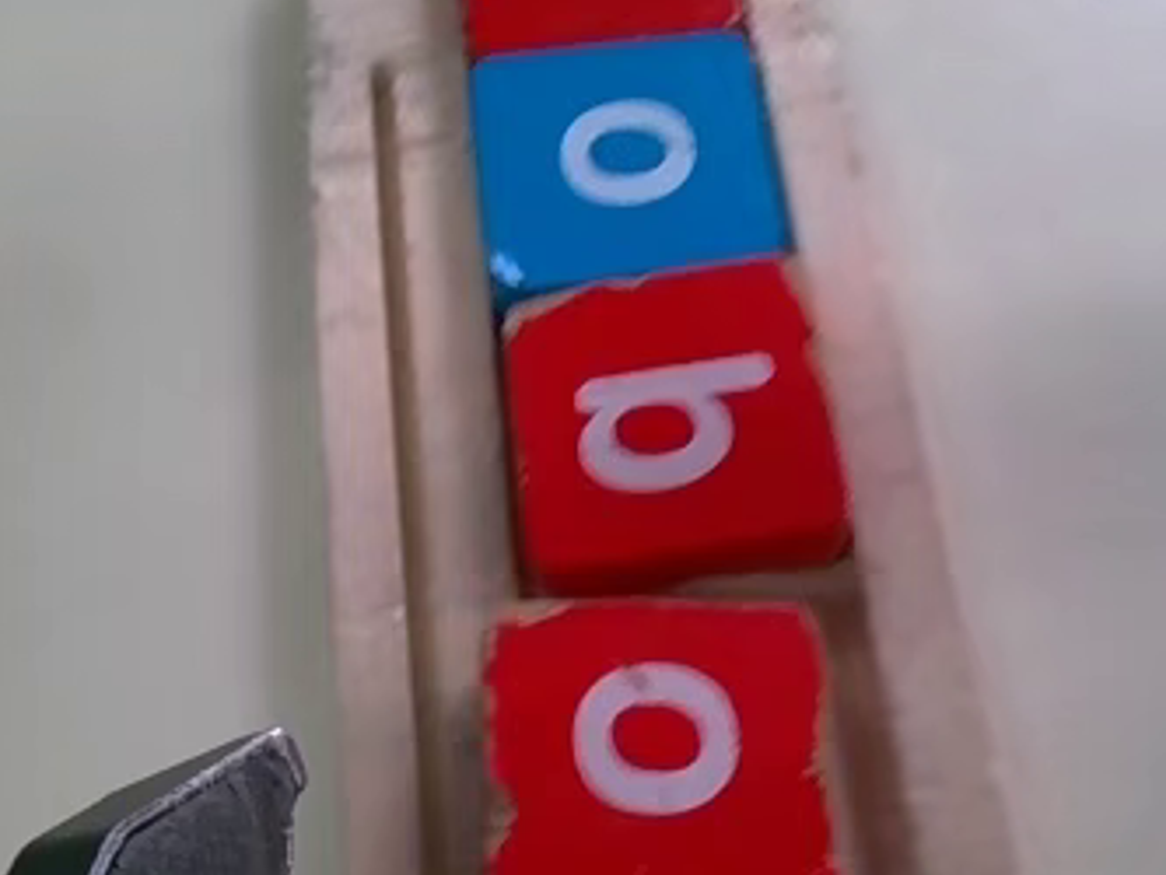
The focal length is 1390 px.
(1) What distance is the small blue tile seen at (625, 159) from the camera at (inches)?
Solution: 5.7 in
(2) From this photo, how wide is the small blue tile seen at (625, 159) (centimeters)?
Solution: 3.1 cm
